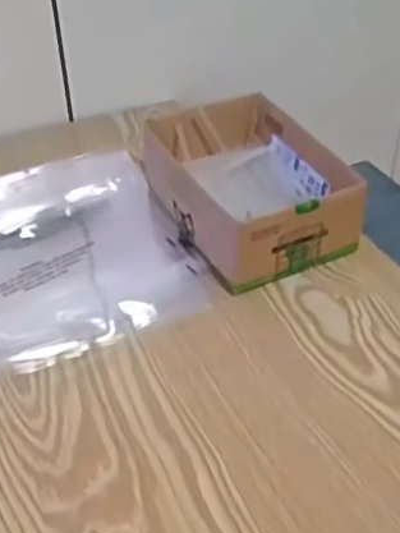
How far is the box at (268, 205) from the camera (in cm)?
64.3
